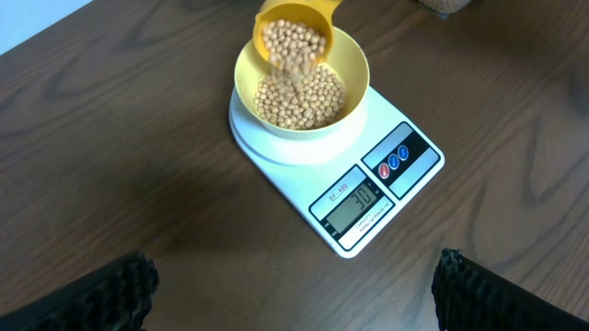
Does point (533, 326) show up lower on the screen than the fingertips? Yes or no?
Yes.

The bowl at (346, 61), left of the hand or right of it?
My answer: right.

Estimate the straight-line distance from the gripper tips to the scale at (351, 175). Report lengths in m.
0.207 meters from the fingertips.

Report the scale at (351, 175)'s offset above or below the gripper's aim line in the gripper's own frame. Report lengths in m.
It's 0.065 meters down.

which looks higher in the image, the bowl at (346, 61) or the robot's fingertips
The bowl at (346, 61) is higher in the image.

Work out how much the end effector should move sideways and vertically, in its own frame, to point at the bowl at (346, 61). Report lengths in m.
The gripper should go 0.048 meters right and 0.036 meters up.

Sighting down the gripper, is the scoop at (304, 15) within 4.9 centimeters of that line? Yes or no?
No

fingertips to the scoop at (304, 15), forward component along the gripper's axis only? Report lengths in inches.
Roughly 7.8 inches ahead of the tips.

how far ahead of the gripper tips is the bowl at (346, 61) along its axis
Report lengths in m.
Approx. 0.233 meters.

